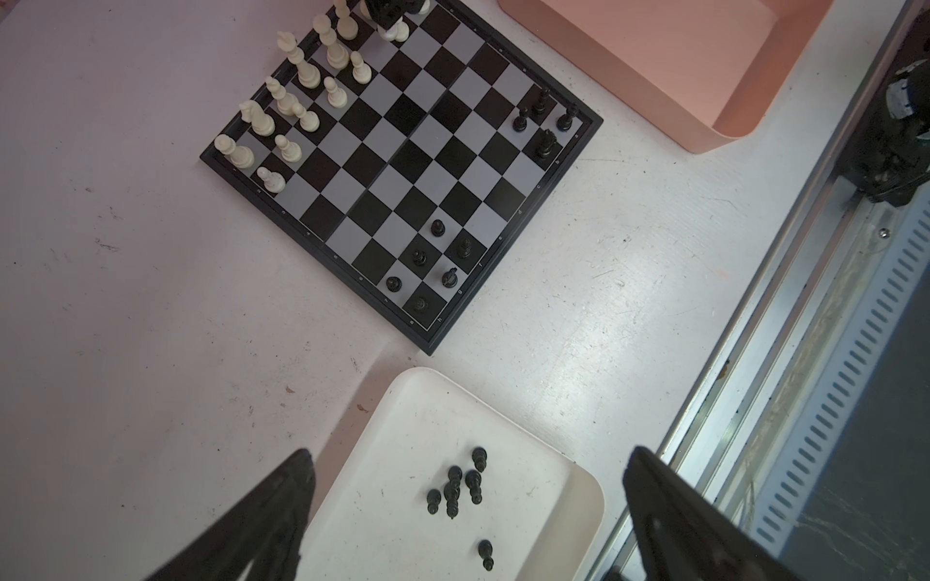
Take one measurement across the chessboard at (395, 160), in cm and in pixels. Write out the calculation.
Real size ≈ 24.7 cm
Edge pixels: (314, 257), (501, 36)
Apparent size = √((501 - 314)² + (257 - 36)²) = 289 px
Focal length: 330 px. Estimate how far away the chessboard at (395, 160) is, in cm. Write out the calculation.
Distance = focal length · real size / apparent size = 330 · 24.7 / 289 = 28.2 cm
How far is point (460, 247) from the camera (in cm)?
27.3
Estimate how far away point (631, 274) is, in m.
0.303
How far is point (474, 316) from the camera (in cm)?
29.3
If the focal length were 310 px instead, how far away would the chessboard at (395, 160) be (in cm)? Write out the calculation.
Distance = focal length · real size / apparent size = 310 · 24.7 / 289 = 26.5 cm
